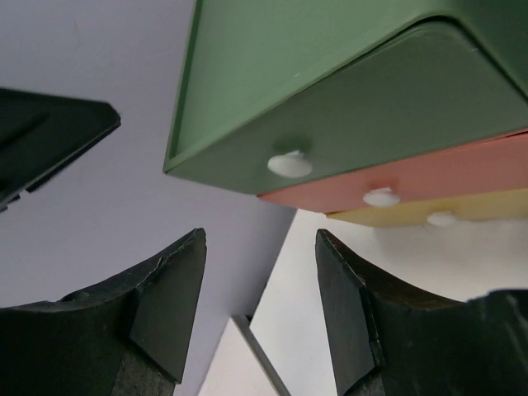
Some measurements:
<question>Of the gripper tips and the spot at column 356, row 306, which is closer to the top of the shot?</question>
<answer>The gripper tips.</answer>
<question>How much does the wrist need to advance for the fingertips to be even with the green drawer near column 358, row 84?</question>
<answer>0.6 cm.</answer>
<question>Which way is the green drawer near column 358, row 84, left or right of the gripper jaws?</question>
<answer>Right.</answer>
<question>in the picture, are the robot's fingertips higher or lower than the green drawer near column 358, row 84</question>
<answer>Lower.</answer>
